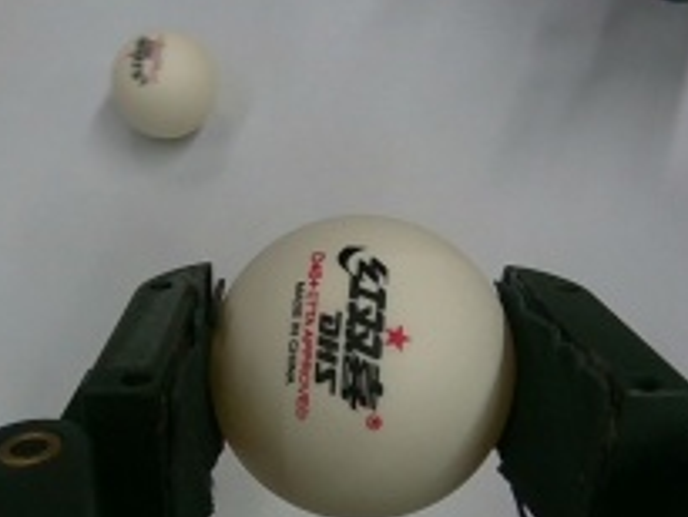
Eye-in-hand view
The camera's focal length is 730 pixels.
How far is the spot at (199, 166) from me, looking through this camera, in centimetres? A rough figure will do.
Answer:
29 cm.
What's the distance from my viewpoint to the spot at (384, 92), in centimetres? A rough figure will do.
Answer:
31 cm.
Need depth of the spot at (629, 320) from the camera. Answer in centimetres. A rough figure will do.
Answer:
28 cm.
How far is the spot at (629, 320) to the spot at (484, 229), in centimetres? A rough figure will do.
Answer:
6 cm.
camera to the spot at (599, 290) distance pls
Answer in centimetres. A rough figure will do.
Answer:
28 cm.
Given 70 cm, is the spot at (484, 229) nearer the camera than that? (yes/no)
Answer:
Yes.
